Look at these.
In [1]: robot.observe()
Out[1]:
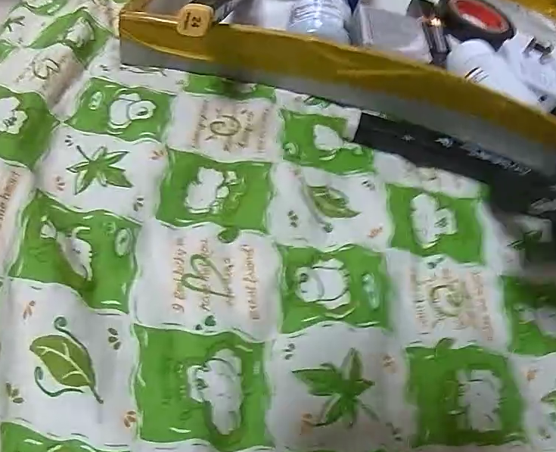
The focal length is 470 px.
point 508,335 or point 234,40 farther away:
point 234,40
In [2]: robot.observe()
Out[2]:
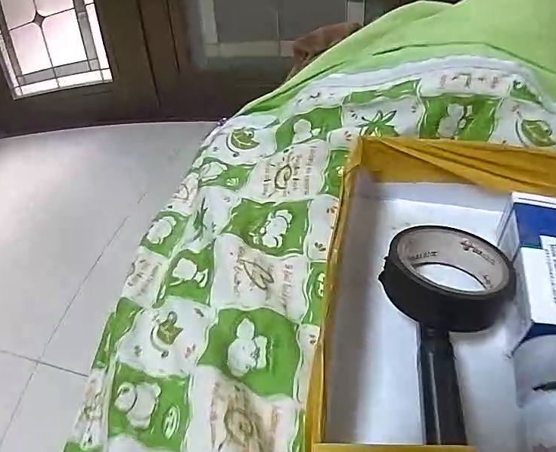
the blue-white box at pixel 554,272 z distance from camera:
172mm
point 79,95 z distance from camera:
1414mm
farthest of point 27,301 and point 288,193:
point 27,301
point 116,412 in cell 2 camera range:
177mm
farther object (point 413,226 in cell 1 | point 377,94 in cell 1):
point 377,94 in cell 1
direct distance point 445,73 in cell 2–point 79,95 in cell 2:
1435mm
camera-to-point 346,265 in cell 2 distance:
213mm
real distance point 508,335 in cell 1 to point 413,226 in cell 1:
61mm
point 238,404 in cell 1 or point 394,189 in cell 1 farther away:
point 394,189 in cell 1
